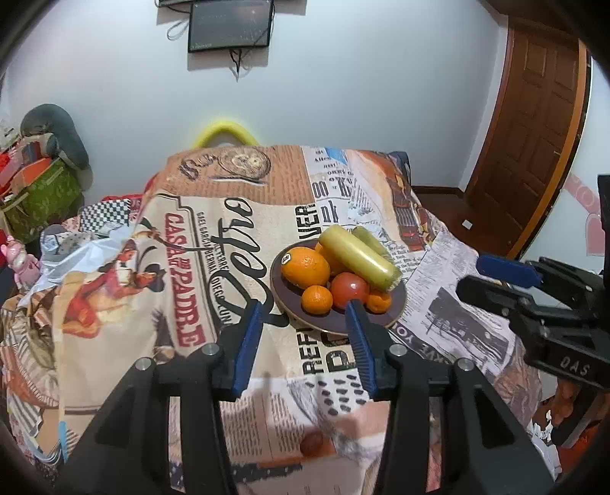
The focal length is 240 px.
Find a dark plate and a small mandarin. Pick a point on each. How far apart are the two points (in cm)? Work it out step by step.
Dark plate: at (396, 312), depth ~ 27.6 cm
Small mandarin: at (317, 299), depth ~ 26.2 cm
Gap in the image plane ~ 10.6 cm
Depth gap = 27.6 - 26.2 = 1.4 cm
Total distance = sqrt(gap in the image plane**2 + depth gap**2) = sqrt(10.6**2 + 1.4**2) = 10.7 cm
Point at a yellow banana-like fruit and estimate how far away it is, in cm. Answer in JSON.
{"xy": [357, 257], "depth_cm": 27.5}
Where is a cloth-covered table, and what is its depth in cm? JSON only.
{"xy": [190, 266], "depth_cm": 32.4}
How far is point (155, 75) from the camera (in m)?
0.756
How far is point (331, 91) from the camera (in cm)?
110.5
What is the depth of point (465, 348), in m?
0.256
